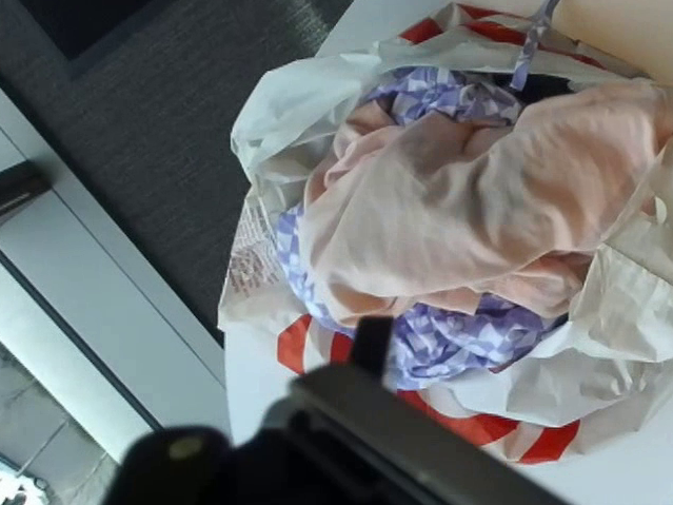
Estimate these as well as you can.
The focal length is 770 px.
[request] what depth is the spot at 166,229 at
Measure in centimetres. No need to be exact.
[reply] 149 cm
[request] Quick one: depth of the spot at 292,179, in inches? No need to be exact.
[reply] 20 in
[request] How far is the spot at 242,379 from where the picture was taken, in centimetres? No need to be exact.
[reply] 67 cm
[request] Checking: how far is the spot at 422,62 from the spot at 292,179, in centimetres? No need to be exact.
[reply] 12 cm
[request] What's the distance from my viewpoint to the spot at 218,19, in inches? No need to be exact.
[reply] 52 in
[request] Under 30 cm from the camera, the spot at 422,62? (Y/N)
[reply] N
